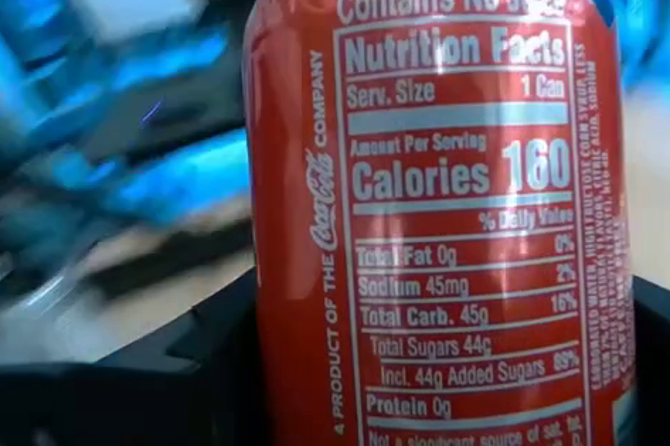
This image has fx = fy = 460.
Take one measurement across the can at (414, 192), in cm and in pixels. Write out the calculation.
Actual size ~ 5.4 cm
Edges: (254, 202), (623, 181)
Size in pixels = sqrt((623 - 254)**2 + (202 - 181)**2) = 370 px
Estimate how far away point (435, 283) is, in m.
0.058
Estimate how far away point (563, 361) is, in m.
0.060
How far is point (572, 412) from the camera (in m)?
0.060
